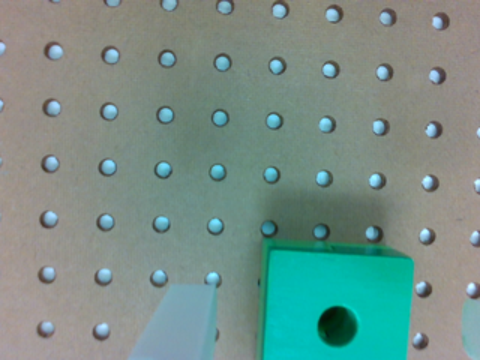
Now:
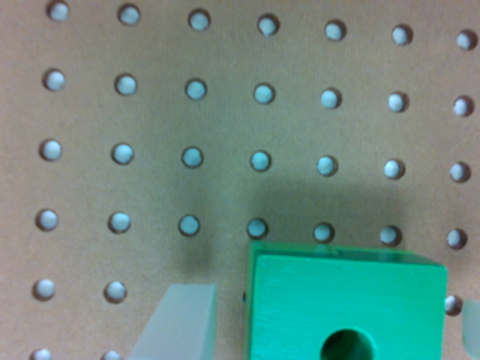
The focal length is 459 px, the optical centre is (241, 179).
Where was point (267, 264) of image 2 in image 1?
[277, 257]
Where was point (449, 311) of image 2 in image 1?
[421, 293]
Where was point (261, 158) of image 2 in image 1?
[272, 172]
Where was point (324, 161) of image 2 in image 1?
[322, 174]
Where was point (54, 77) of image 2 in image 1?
[109, 110]
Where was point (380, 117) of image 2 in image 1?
[366, 140]
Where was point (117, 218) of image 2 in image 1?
[159, 220]
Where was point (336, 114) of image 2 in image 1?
[331, 137]
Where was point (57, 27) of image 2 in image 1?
[111, 71]
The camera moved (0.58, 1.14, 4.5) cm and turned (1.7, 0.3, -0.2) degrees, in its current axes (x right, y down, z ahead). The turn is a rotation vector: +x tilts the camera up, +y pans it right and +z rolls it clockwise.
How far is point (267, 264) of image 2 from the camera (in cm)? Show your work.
Match in image 1: (277, 257)
Lens distortion: small
Corrected for the turn = (277, 257) rotated by (-1.7, -0.3, 0.2) degrees = (274, 271)
Parallax in x = 274 - 267 = 7 px, too small to triangulate
Depth by eye ≈ 14.0 cm
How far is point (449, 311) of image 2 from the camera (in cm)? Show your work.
Match in image 1: (421, 293)
Lens distortion: small
Corrected for the turn = (421, 293) rotated by (-1.7, -0.3, 0.2) degrees = (419, 308)
Parallax in x = 419 - 449 = -30 px
Pixels from centre = 419 - 241 = 178 px
Depth = (focal length · move right - pixels from centre · move ahead) / parallax = (459 · 0.58 - 178 · 4.5) / (-30) = (266.22 - 801) / (-30) = -534.78 / (-30) = 17.8 cm
